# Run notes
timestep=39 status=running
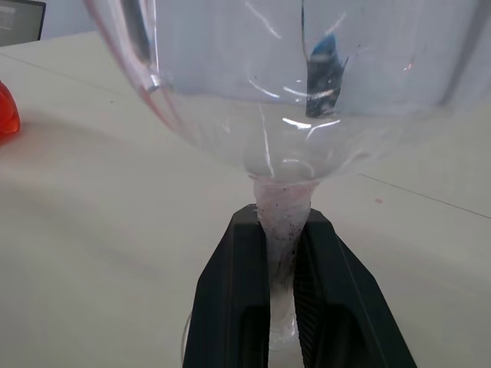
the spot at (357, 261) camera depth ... 7 cm
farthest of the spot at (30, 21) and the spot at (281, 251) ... the spot at (30, 21)
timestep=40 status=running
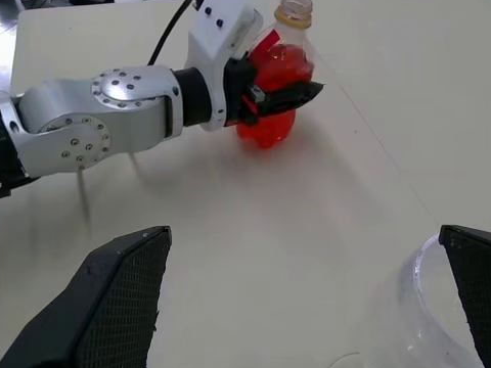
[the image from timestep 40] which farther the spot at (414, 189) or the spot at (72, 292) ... the spot at (414, 189)
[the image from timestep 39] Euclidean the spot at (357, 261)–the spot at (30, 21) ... 102 cm
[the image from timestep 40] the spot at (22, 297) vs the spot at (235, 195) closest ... the spot at (22, 297)
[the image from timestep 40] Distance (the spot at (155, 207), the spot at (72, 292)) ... 32 cm
